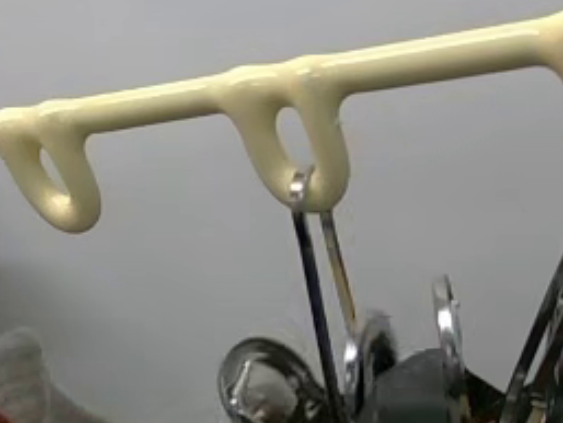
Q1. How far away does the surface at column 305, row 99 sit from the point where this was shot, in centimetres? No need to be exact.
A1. ~11 centimetres

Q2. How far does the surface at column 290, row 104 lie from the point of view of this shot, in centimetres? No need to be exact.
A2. ~12 centimetres

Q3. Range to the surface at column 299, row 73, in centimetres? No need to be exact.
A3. ~11 centimetres

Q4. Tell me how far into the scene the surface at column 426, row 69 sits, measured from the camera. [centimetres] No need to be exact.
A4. ~11 centimetres

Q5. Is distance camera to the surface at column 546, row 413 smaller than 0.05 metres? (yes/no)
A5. no

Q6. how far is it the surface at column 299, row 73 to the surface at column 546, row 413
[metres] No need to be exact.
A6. ~0.05 metres

